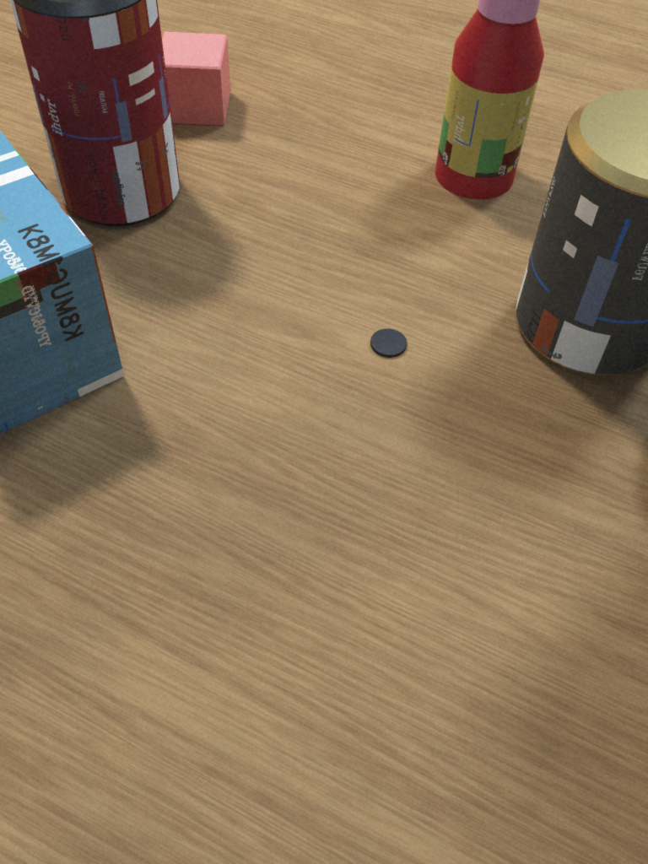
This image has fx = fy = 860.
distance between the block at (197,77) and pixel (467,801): 0.41 metres
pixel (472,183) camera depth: 0.49 metres
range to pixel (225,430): 0.39 metres
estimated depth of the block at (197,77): 0.50 metres
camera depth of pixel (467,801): 0.29 metres
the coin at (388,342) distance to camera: 0.42 metres
